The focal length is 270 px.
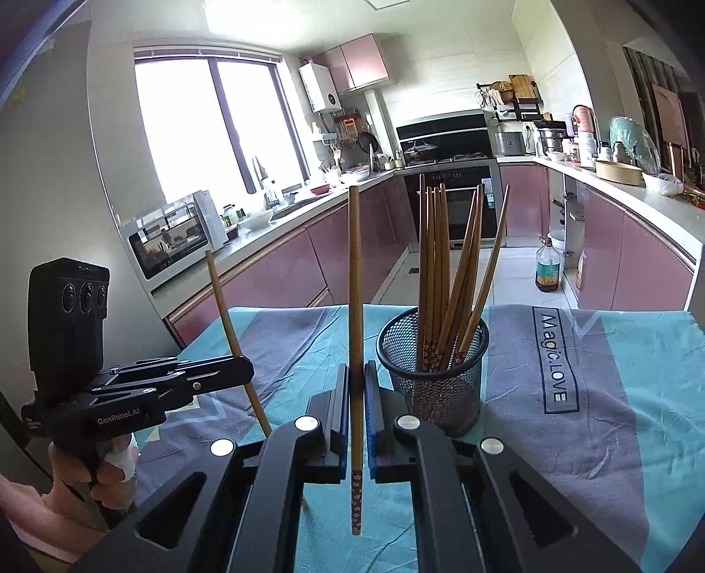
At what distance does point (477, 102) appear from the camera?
1767 millimetres

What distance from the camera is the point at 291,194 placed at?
67.30 inches

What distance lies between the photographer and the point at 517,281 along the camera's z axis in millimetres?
1566

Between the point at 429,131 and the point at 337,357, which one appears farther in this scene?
the point at 429,131

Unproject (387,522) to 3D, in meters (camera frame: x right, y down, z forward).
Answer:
(0.025, 0.166, 0.156)

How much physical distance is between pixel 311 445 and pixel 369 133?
2.88m

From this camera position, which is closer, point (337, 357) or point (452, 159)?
point (337, 357)

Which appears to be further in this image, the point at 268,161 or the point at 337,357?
the point at 268,161

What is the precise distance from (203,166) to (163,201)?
426 millimetres

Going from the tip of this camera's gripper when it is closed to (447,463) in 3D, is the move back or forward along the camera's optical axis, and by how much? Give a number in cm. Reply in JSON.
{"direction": "back", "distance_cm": 7.0}

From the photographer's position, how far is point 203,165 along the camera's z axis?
1.28m

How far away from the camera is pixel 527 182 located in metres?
1.62

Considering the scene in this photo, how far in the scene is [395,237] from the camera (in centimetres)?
217.1

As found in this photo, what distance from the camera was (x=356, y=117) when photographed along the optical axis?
2252 mm

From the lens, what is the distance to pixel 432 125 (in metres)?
2.01

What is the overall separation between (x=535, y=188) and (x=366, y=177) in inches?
53.03

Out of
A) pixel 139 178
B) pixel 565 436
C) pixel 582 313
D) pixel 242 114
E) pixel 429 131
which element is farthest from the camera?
pixel 429 131

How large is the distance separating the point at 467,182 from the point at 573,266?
3.470 feet

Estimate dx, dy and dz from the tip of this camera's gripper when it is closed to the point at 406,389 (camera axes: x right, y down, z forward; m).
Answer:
(0.037, 0.026, 0.061)

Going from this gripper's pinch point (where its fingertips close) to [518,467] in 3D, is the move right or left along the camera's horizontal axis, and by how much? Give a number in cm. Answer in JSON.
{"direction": "right", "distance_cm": 4.4}

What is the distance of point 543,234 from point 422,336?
2236 mm

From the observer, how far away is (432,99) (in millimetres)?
1931

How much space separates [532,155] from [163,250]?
2.39 m

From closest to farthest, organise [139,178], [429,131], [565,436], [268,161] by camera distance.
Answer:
[565,436] < [139,178] < [268,161] < [429,131]

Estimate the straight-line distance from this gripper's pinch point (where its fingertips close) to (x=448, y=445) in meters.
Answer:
0.07

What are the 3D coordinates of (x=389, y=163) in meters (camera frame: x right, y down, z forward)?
(0.333, -1.336, 2.292)

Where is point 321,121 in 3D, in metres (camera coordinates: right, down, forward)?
(-0.291, -1.638, 2.009)
